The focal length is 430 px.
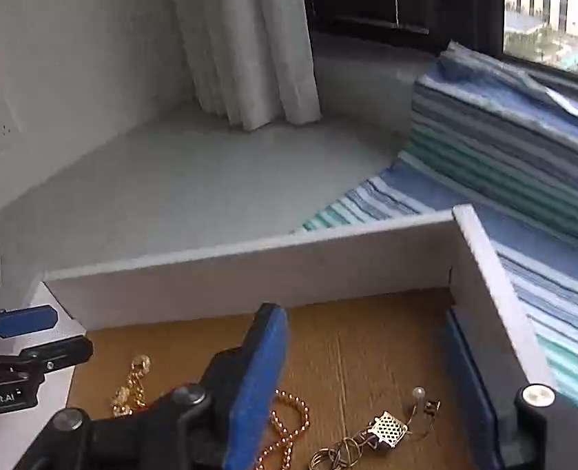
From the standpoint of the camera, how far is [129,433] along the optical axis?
0.081 meters

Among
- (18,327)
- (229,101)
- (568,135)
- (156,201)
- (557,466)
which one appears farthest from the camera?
(229,101)

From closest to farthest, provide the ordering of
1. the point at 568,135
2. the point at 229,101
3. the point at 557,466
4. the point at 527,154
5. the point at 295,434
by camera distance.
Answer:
the point at 557,466 → the point at 295,434 → the point at 568,135 → the point at 527,154 → the point at 229,101

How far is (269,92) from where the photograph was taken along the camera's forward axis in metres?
0.737

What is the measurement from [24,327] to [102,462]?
0.834ft

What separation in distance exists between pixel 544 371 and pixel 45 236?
2.430 ft

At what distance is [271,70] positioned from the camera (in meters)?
0.713

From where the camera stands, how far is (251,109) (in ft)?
2.439

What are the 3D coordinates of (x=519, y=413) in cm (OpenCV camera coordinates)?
(4.5, 3.8, 7.2)

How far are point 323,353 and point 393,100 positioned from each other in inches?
16.15

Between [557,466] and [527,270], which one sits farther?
[527,270]

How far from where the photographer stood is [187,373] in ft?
1.340

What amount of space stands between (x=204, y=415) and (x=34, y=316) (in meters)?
0.263

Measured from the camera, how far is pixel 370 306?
423 millimetres

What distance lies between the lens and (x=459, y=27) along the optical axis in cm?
56.2

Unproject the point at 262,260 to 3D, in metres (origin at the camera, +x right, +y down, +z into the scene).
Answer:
(-0.025, 0.024, 0.392)

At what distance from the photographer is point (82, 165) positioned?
834 millimetres

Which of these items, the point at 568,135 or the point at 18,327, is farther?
the point at 568,135

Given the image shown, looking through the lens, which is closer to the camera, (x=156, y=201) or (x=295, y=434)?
(x=295, y=434)

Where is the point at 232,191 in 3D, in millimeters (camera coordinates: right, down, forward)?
(-86, -65, 637)

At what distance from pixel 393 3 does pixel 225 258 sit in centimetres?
55.6

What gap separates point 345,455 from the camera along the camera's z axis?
31.6 cm

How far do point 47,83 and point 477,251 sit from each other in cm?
86.3
